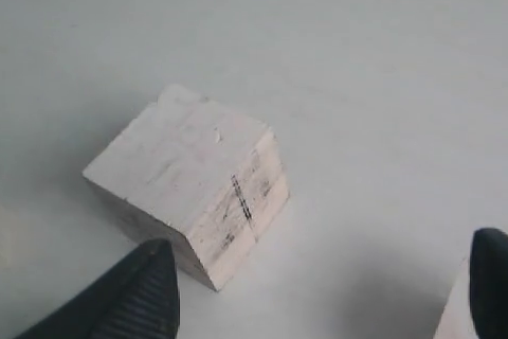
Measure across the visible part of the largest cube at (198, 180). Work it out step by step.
True size ≈ 10.7 cm
Edge pixels: (126, 128), (265, 229)
Apparent size = √((265 - 126)² + (229 - 128)²) = 172 px
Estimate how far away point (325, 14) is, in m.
0.48
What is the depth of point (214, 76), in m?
0.44
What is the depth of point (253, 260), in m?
0.34
